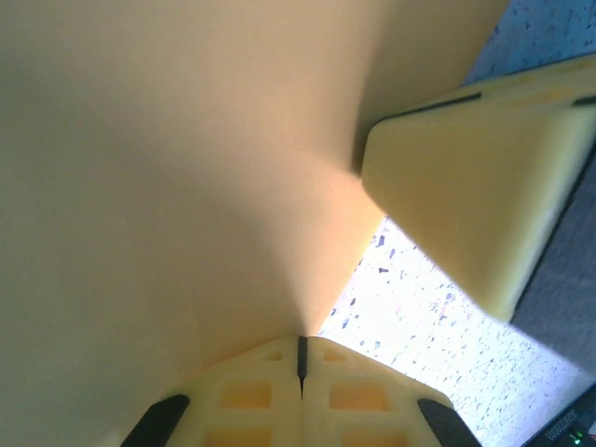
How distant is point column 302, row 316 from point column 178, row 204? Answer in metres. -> Around 0.044 m.
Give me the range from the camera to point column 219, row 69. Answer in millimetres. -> 58 mm from the camera.
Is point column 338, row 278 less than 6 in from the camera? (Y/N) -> Y
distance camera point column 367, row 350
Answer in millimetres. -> 113 mm.
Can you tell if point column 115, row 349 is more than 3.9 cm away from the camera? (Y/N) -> Y
